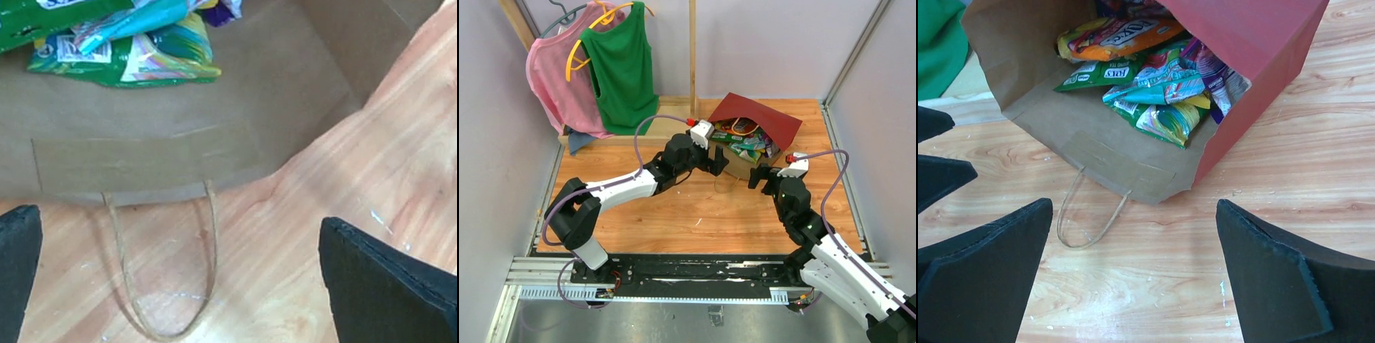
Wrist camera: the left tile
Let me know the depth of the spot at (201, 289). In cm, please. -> About 31.8 cm.
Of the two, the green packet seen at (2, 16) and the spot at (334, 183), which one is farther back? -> The spot at (334, 183).
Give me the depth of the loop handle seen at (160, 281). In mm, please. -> About 310 mm.
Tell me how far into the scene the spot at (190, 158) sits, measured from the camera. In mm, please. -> About 335 mm.
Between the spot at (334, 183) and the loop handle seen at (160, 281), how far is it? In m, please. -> About 0.161 m.
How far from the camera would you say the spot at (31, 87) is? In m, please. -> About 0.310 m.
